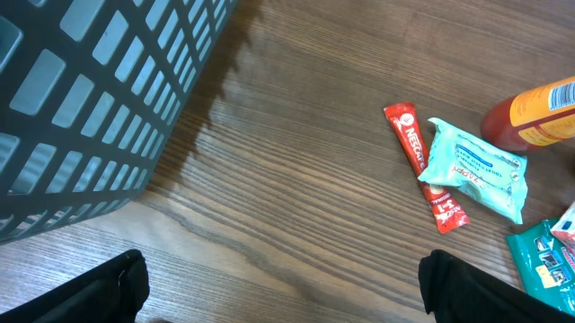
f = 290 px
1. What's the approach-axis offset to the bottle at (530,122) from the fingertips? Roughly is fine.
About 0.20 metres
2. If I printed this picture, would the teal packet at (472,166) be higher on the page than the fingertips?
Yes
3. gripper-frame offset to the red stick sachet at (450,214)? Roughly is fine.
0.18 metres to the right, 0.12 metres down, 0.19 metres forward
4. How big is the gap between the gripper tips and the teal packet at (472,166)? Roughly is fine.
About 0.28 metres
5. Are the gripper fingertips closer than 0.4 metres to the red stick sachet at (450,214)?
Yes
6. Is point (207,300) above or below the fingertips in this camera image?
Below
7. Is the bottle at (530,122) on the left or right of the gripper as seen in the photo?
Right
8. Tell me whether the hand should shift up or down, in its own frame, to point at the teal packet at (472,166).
Down
